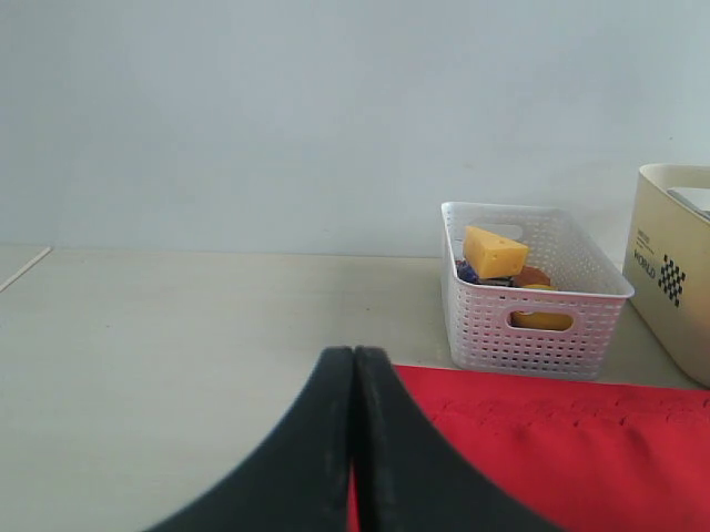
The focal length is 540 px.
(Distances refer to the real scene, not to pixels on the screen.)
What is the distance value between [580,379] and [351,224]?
318 mm

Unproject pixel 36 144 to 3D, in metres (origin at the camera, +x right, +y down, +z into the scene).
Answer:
(-0.366, -0.112, 0.637)

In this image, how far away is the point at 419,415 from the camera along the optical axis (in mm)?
88

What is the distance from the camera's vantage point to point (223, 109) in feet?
2.02

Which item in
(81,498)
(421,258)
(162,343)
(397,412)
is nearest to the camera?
(397,412)

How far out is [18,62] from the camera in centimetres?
59.6

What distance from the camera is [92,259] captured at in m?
0.67

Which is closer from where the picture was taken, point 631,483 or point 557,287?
point 631,483

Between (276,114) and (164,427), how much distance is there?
0.35 metres

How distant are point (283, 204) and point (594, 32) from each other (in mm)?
388

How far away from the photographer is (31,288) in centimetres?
59.5

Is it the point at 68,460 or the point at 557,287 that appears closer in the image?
the point at 68,460

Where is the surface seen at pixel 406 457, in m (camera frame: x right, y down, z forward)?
(0.007, 0.030, 0.075)

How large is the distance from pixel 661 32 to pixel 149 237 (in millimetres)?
624

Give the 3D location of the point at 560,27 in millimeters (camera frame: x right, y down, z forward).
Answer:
(216, -222, 572)

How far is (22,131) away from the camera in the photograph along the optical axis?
2.066ft

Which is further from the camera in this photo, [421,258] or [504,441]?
[421,258]

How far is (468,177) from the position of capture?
64.8cm

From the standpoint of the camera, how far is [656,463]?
0.38 meters

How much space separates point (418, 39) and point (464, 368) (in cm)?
34.1

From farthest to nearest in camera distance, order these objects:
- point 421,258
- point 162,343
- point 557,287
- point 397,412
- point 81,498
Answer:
point 421,258, point 557,287, point 162,343, point 81,498, point 397,412

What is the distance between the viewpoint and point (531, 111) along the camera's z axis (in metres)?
0.61

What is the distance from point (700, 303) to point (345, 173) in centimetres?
37.6
